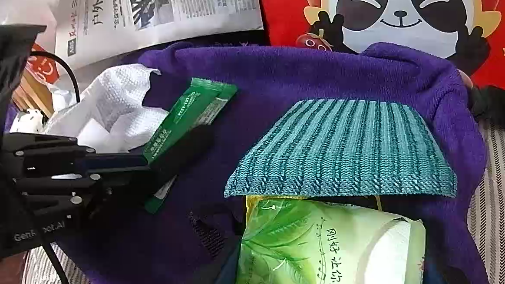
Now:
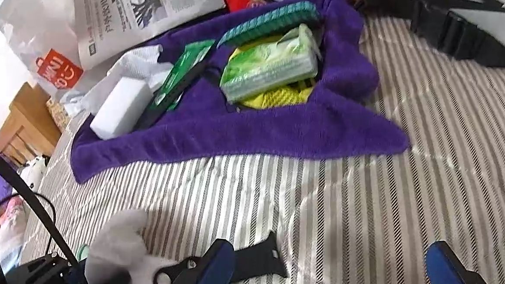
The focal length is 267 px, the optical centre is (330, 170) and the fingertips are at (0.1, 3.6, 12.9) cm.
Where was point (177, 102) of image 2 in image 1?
[163, 197]
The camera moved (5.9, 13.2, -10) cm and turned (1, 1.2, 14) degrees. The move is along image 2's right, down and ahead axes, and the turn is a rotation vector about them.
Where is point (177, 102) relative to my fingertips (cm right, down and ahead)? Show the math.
Same point in image 1: (163, 197)
Lens distortion: too large to triangulate
Depth ≈ 26.0 cm
Right of the camera ≈ -17.4 cm
Down from the camera ≈ -7.7 cm
From the fingertips = (right, down, depth) − fingertips = (-17.4, -7.7, 26.0) − (0.1, 3.6, 12.9) = (-17.5, -11.3, 13.1) cm
Between the fingers? no
